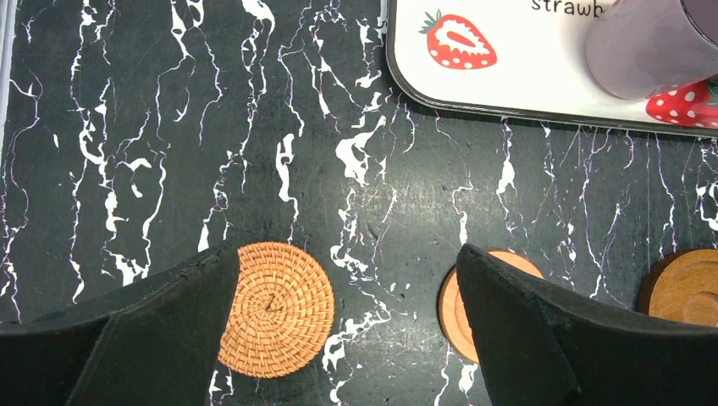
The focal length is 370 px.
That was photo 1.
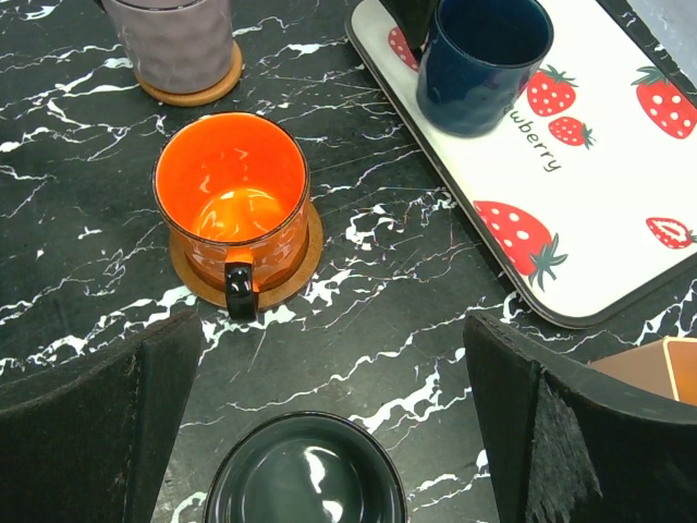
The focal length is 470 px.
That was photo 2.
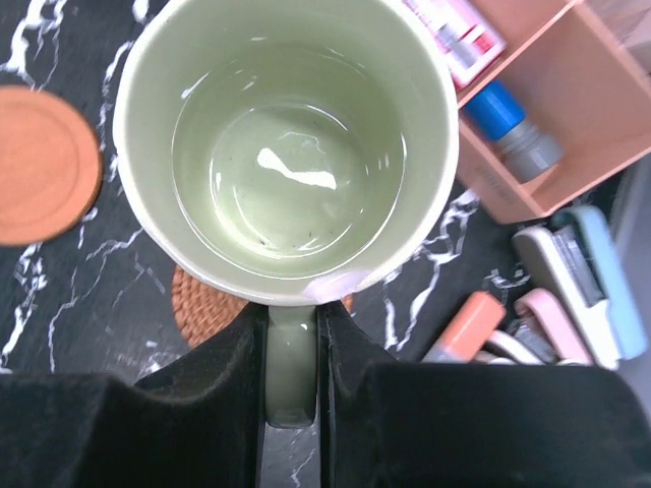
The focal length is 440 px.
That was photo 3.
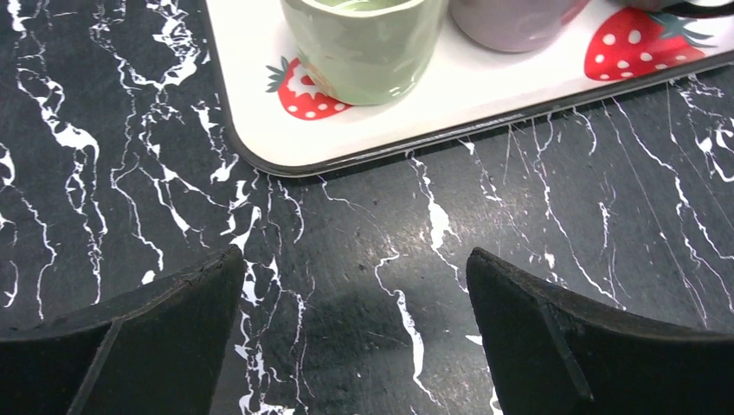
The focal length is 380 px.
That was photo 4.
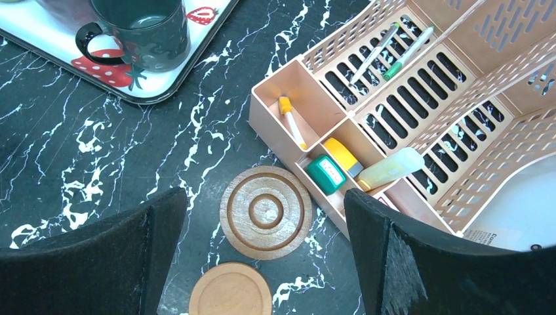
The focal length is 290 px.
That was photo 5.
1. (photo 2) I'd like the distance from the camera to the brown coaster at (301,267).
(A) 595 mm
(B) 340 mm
(B) 340 mm
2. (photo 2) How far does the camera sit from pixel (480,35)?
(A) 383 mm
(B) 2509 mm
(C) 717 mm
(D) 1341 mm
(A) 383 mm
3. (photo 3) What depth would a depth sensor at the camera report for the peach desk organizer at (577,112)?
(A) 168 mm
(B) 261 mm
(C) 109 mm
(B) 261 mm
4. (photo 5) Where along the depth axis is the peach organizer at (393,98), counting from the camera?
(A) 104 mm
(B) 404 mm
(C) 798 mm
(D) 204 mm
(B) 404 mm
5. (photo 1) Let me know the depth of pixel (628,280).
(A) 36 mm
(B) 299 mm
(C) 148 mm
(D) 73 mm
(B) 299 mm
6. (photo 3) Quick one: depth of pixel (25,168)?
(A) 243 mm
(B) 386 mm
(A) 243 mm
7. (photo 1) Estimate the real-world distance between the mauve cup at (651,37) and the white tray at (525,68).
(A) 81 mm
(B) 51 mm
(A) 81 mm
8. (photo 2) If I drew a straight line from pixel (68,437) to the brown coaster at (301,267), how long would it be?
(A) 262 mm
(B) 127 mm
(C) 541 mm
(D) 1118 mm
(A) 262 mm
